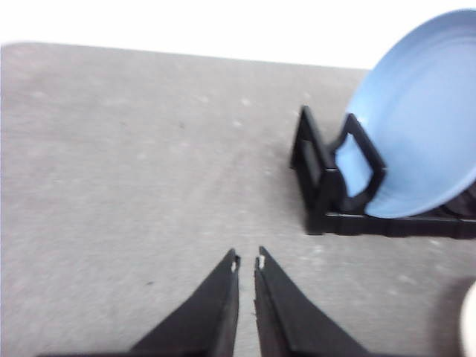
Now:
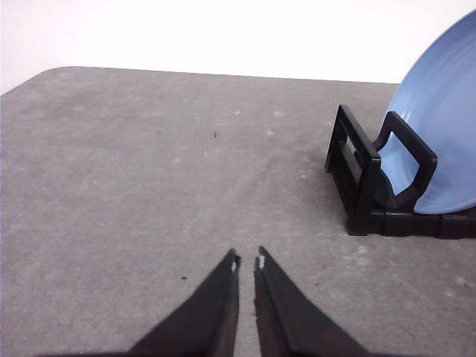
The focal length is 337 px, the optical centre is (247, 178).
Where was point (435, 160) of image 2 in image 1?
[385, 169]
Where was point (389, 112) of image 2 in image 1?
[348, 114]
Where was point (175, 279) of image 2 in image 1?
[141, 284]
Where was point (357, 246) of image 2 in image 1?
[314, 246]
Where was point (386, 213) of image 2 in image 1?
[340, 214]
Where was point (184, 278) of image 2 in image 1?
[151, 283]
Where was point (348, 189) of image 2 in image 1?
[308, 190]
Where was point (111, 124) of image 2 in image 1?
[73, 113]
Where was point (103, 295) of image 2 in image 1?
[72, 303]
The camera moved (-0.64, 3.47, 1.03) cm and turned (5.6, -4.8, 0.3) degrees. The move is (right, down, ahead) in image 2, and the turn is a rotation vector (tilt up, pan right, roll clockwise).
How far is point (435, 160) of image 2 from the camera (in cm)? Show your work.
Match in image 1: (385, 169)
Lens distortion: small
Corrected for the turn = (385, 169) rotated by (-5.6, 4.8, -0.3) degrees = (420, 201)
Shift in y = 201 - 160 = 41 px
Pixels from centre = 201 - 178 = 23 px
Depth = (focal length · move down - pixels from centre · move ahead) / shift = (337 · 3.47 - 23 · 1.03) / 41 = (1169.39 - 23.69) / 41 = 1145.7 / 41 = 27.9 cm
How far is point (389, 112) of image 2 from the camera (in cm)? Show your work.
Match in image 1: (348, 114)
Lens distortion: small
Corrected for the turn = (348, 114) rotated by (-5.6, 4.8, -0.3) degrees = (378, 146)
Shift in y = 146 - 112 = 34 px
Pixels from centre = 146 - 178 = -32 px
Depth = (focal length · move down - pixels from centre · move ahead) / shift = (337 · 3.47 - (-32) · 1.03) / 34 = (1169.39 - (-32.96)) / 34 = 1202.35 / 34 = 35.4 cm
